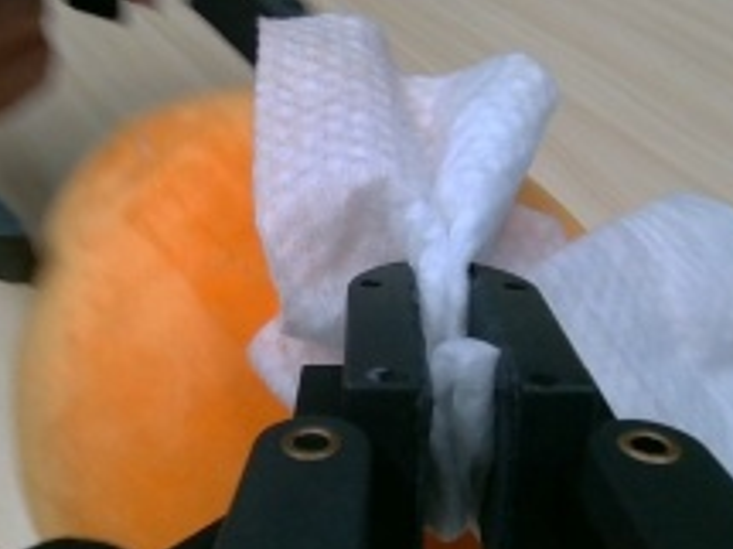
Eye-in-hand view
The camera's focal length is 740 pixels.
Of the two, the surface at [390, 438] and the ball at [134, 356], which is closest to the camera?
The surface at [390, 438]
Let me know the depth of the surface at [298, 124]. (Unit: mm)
116 millimeters
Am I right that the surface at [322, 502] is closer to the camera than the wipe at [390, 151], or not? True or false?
True
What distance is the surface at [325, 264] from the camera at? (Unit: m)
0.107 meters
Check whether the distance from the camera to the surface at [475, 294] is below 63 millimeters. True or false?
False
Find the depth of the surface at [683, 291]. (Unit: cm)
11.6 centimeters
